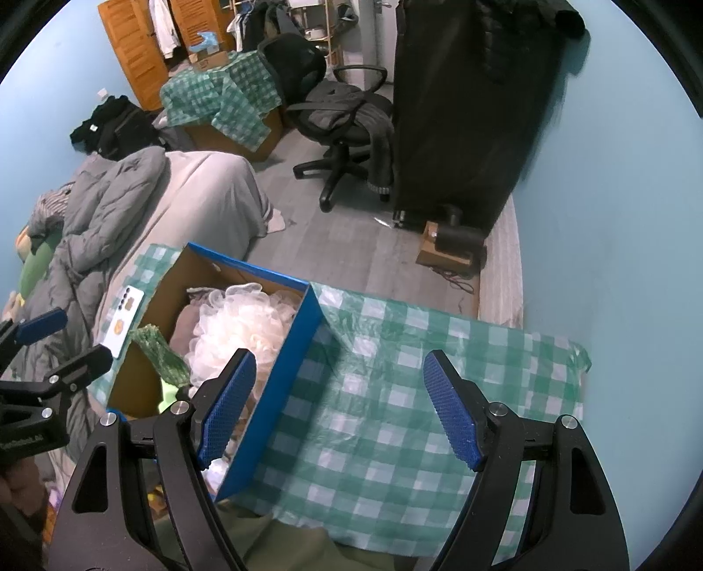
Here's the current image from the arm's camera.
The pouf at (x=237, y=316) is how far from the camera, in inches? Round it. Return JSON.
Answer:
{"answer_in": 12}
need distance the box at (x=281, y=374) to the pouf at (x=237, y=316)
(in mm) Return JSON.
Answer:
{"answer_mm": 88}
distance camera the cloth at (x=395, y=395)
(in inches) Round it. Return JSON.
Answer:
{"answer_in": 14}
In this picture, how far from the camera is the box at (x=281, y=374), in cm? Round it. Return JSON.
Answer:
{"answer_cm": 31}
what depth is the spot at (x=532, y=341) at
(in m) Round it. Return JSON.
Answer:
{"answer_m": 0.36}
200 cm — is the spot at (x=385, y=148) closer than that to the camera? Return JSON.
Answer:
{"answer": true}
